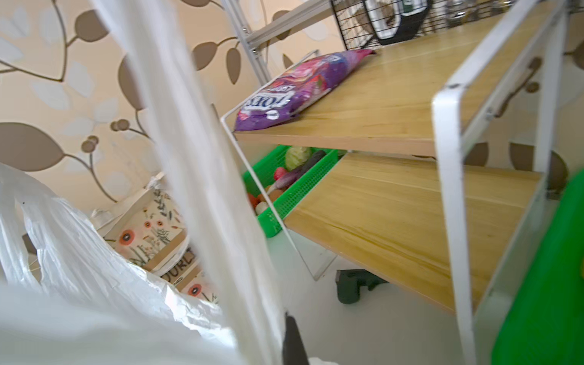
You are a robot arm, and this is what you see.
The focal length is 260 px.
Query: Say the depth of pixel x=282, y=191. Answer in a sentence.
Result: The camera's distance to pixel x=282, y=191 comes out to 29.7 inches.
Query: How far apart are pixel x=282, y=191 and pixel x=574, y=152 in real space, point to point? Answer in a sentence.
Result: In the real scene, pixel x=282, y=191 and pixel x=574, y=152 are separated by 22.9 inches, point to point.
Query: in the picture how much farther away pixel x=337, y=179 is than pixel x=552, y=119
Answer in a sentence.
Result: The camera's distance to pixel x=337, y=179 is greater than its distance to pixel x=552, y=119 by 8.0 inches.
